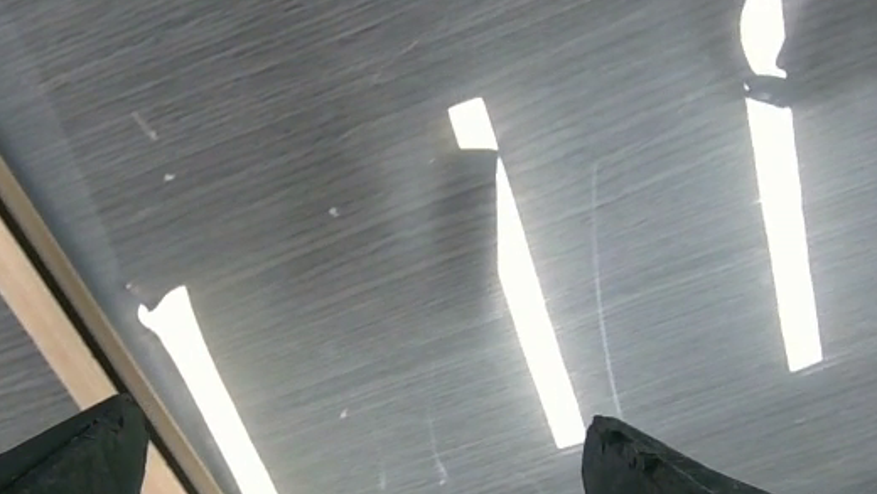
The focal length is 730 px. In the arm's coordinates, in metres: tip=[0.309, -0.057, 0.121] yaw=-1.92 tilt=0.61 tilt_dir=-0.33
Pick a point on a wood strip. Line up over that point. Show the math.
Wood strip: pixel (75, 373)
Where the gripper would land: (373, 309)
Error right in the picture ≈ -0.108 m
Error up in the picture ≈ -0.023 m
Picture right, in the arm's axes = (cos(yaw), sin(yaw)) = (cos(-1.92), sin(-1.92)) = (-0.342, -0.940)
Picture up, in the arm's axes = (-sin(yaw), cos(yaw)) = (0.940, -0.342)
Move = error right × picture right + error up × picture up = -0.108 × (-0.342, -0.940) + (-0.023) × (0.940, -0.342) = (0.015, 0.109) m
Goal = tip + move = (0.309, -0.057) + (0.015, 0.109) = (0.324, 0.052) m
Length of the move = √(0.015² + 0.109²) = 0.110 m
Lined up to begin with (within 0.02 m)? 0.110 ≥ 0.02, so no
